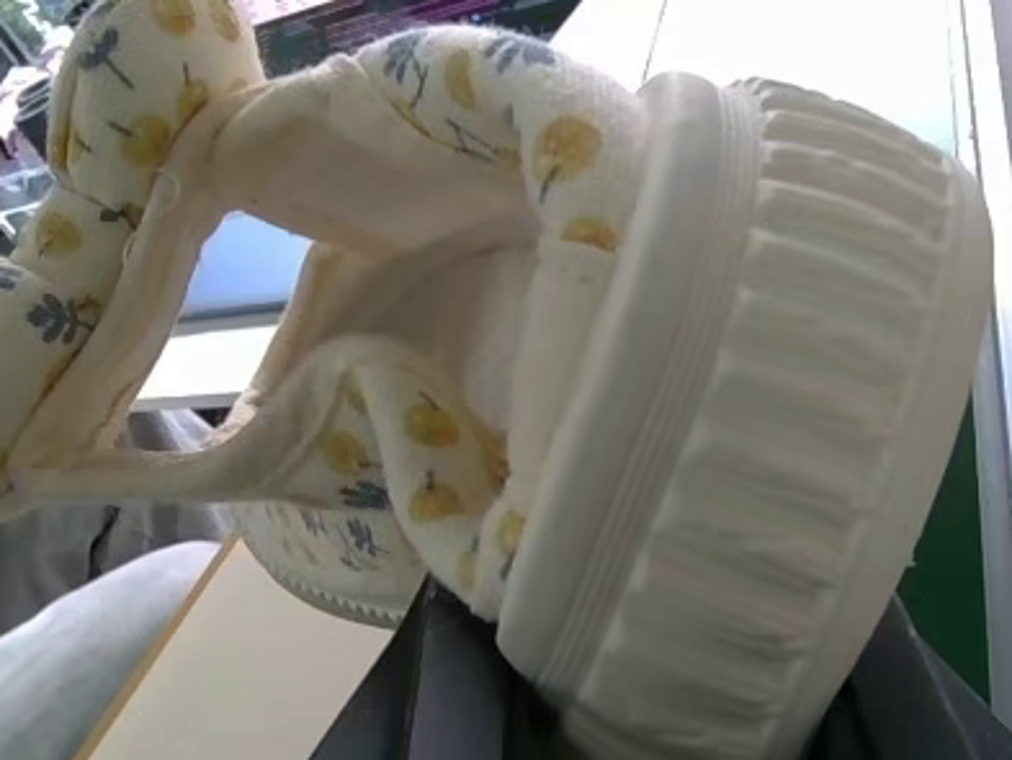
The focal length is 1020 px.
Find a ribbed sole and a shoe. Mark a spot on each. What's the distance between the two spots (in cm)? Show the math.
Ribbed sole: pixel (755, 434), depth ≈ 6.1 cm
Shoe: pixel (619, 367), depth ≈ 6.0 cm
Offset across the image ≈ 0.9 cm
Depth offset = 6.1 − 6.0 = 0.1 cm
Total distance = √(offset across the image² + depth offset²) = √(0.9² + 0.1²) = 0.9 cm
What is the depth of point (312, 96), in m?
0.08
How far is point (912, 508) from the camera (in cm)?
6.4
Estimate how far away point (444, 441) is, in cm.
7.9
